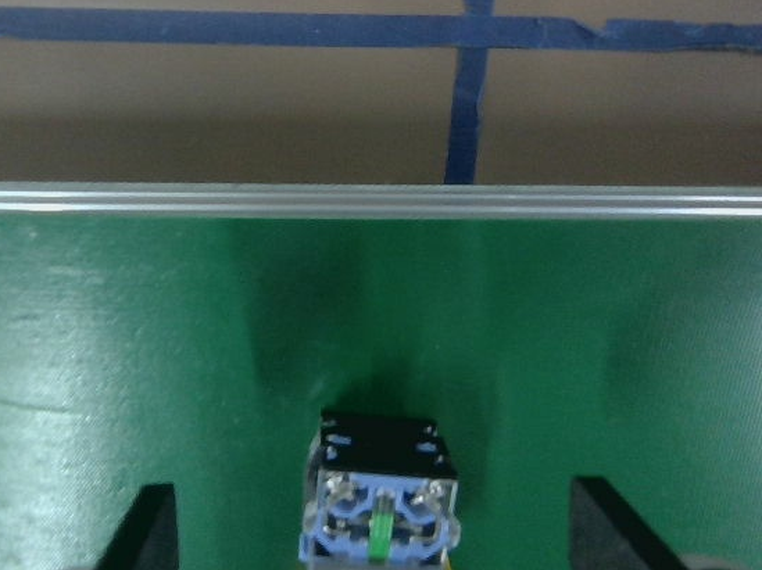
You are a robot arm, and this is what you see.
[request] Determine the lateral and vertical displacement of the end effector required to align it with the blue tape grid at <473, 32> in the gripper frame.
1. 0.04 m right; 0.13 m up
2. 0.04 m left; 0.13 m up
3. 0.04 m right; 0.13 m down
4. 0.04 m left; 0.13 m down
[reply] 1.
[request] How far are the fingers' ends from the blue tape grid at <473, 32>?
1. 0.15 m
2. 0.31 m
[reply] 1.
